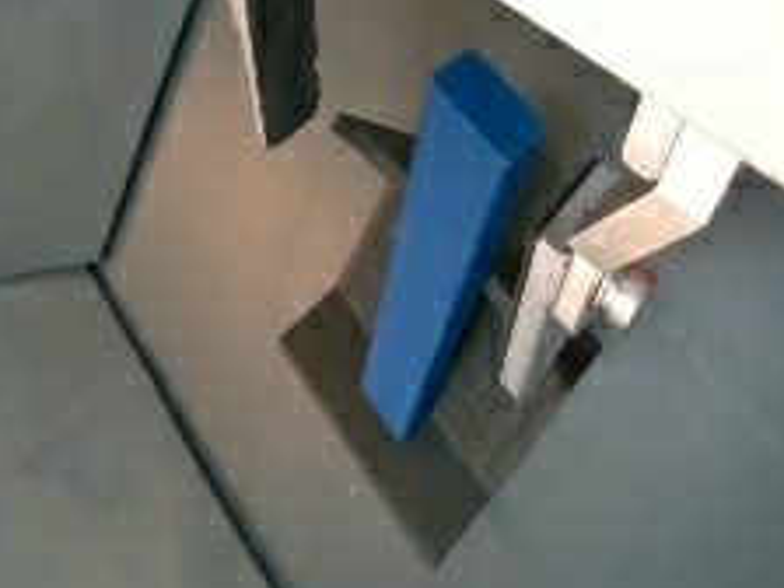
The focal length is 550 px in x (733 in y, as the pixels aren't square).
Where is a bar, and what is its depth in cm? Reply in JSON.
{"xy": [449, 246], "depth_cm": 18.4}
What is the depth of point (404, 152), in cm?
24.2
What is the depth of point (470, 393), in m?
0.273
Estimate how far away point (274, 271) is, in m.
0.338
